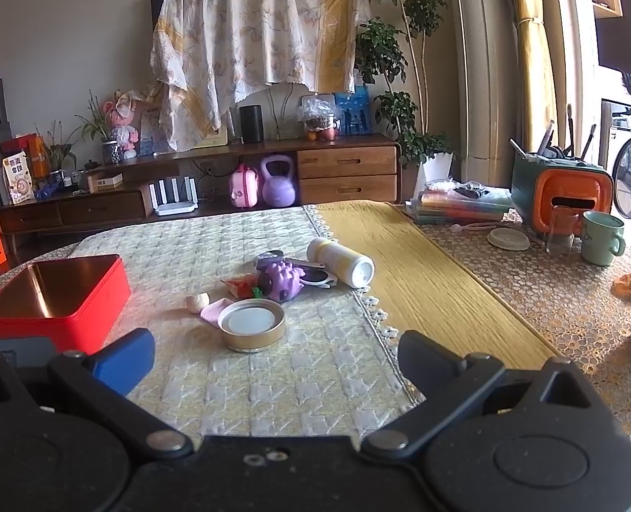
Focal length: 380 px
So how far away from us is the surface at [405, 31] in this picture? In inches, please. 67 in.
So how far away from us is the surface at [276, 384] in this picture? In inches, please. 14 in.
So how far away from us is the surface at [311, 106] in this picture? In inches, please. 71 in.
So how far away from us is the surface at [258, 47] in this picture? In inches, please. 70 in.
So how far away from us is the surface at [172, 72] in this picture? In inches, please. 68 in.
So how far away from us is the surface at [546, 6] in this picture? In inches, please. 50 in.
